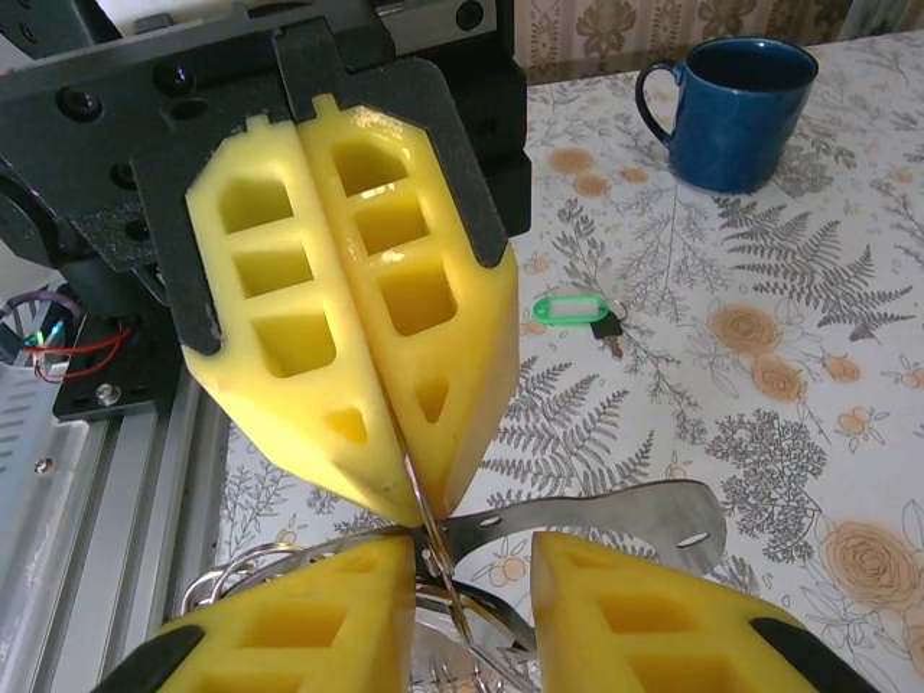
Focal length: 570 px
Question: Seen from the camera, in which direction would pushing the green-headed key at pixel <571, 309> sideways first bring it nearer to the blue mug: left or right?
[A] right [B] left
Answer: A

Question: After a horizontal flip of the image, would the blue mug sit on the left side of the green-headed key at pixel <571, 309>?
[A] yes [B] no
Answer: A

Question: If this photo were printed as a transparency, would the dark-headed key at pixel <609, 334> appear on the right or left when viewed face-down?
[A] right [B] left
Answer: B

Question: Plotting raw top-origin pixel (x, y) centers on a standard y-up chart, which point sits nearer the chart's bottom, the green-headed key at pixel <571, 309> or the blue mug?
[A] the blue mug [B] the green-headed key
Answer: A

